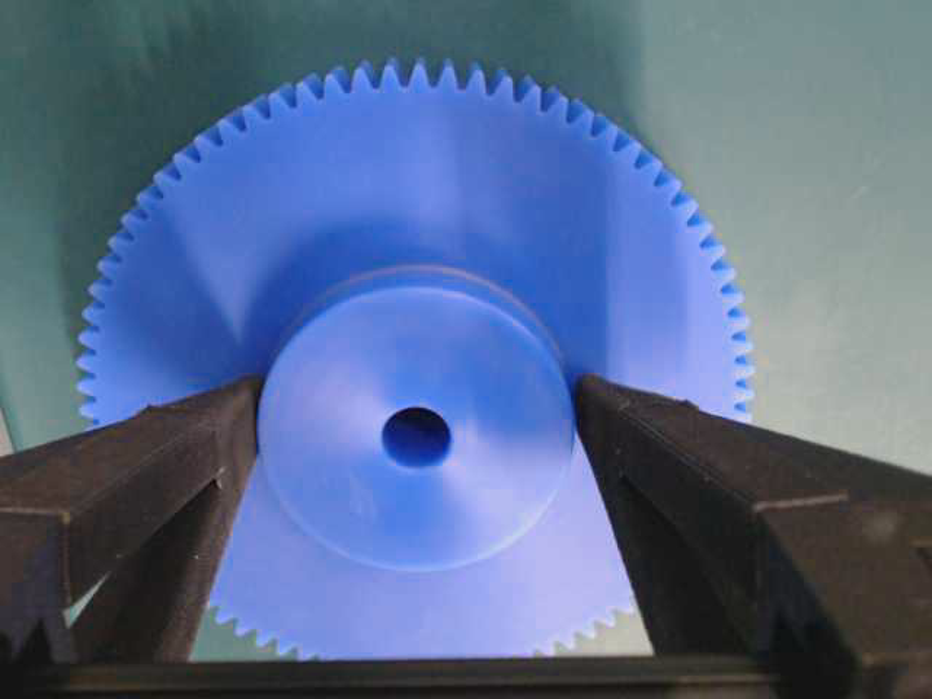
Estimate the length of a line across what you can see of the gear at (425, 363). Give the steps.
True size ≈ 12.2 cm
Opposite edges: (253, 103), (596, 621)
Apparent size = √((596 - 253)² + (621 - 103)²) = 621 px
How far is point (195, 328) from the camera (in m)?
0.168
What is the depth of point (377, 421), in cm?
16.5
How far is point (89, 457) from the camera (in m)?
0.116
